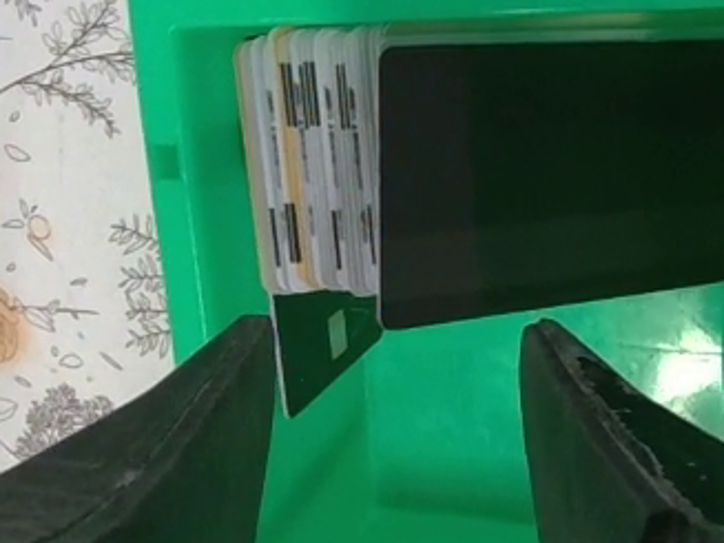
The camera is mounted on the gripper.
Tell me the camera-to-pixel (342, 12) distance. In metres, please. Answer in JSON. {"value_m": 0.165}
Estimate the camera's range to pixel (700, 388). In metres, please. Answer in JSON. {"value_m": 0.240}
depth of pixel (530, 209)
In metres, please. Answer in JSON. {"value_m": 0.156}
